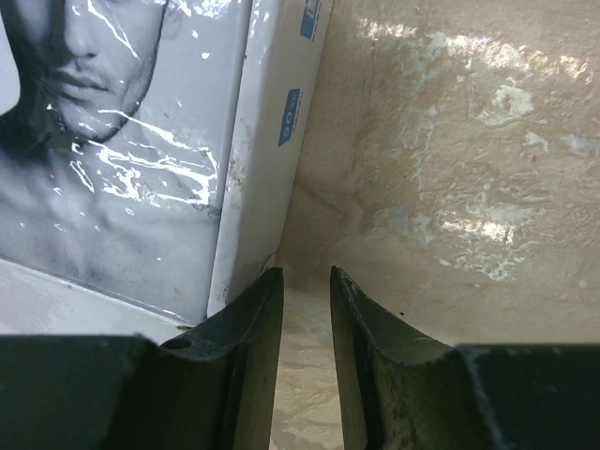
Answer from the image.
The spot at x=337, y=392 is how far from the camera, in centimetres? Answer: Roughly 18.6 centimetres.
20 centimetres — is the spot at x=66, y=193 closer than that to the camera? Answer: Yes.
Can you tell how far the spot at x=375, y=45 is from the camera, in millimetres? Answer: About 124 millimetres from the camera.
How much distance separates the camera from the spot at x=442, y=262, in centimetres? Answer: Maybe 14.8 centimetres.
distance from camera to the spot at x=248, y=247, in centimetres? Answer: Roughly 11.0 centimetres.
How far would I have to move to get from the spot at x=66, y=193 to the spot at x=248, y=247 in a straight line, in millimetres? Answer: ~52 millimetres
